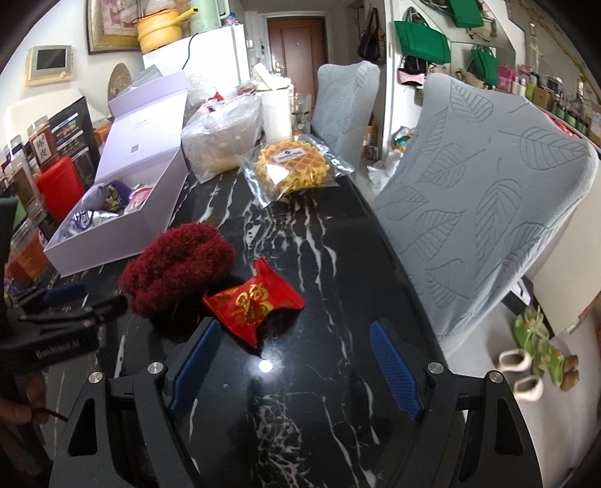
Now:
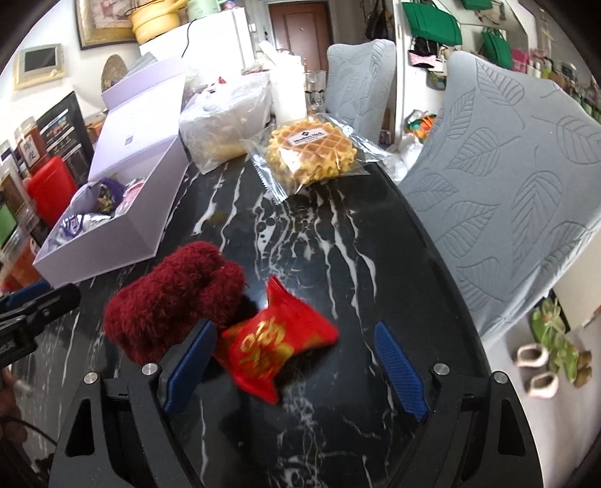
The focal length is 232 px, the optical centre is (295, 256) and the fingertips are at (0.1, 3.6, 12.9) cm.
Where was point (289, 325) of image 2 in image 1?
[271, 289]
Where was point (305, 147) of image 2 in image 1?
[286, 163]
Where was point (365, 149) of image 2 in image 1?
[336, 166]
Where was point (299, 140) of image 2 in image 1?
[282, 158]
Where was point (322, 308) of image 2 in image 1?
[292, 284]
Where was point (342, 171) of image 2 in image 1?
[316, 183]
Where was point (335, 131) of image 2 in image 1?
[312, 150]
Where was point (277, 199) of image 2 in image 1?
[263, 205]
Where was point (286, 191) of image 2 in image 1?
[270, 198]
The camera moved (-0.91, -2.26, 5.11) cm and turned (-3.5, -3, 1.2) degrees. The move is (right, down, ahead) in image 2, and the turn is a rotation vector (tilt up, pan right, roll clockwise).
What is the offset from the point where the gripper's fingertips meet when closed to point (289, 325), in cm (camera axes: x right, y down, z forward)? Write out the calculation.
In image 1: (271, 289)
Lens distortion: small
Corrected for the turn = (271, 289) rotated by (3.5, 3, -1.2) degrees = (284, 275)
Parallax in y = 275 - 325 = -50 px
Pixels from centre = 275 - 256 = 19 px
Depth = (focal length * move down - pixels from centre * move ahead) / parallax = (232 * (-2.26) - 19 * 5.11) / (-50) = (-524.32 - 97.09) / (-50) = -621.41 / (-50) = 12.4 cm
Right of the camera = (x - centre x) * depth / focal length = (289 - 295) * 12.4 / 232 = -0.3 cm
Down from the camera = (y - centre y) * depth / focal length = (325 - 256) * 12.4 / 232 = 3.7 cm
From the fingertips = (right, down, depth) - fingertips = (-0.3, 3.7, 12.4) - (0.1, 3.6, 12.9) = (-0.4, 0.1, -0.5) cm
Between the fingers? yes
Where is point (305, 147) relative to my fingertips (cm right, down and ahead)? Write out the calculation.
In image 1: (286, 163)
Lens distortion: small
Corrected for the turn = (286, 163) rotated by (3.5, 3, -1.2) degrees = (296, 146)
Parallax in x = 296 - 305 = -9 px, too small to triangulate
Depth: about 20.5 cm
Right of the camera: about 0.9 cm
Down from the camera: about -10.4 cm
From the fingertips = (right, down, depth) - fingertips = (0.9, -10.4, 20.5) - (0.1, 3.6, 12.9) = (0.8, -14.0, 7.6) cm
Between the fingers? no
